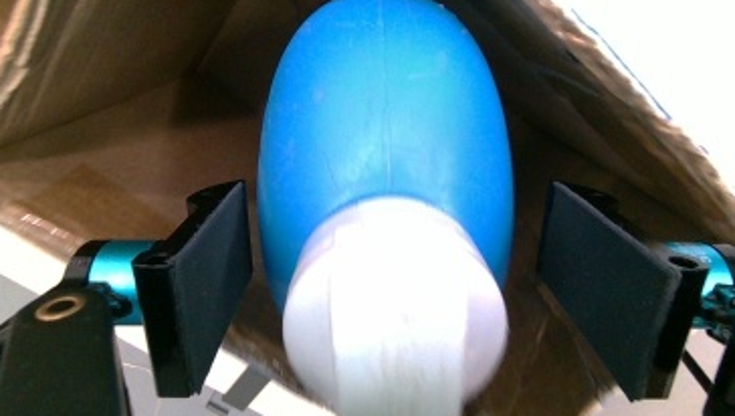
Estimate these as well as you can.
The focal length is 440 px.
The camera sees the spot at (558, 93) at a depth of 112 mm.
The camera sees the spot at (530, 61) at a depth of 102 mm.
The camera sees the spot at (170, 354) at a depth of 70 mm.
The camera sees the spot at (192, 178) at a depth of 141 mm.
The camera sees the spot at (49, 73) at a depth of 88 mm.
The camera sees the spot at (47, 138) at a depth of 105 mm.
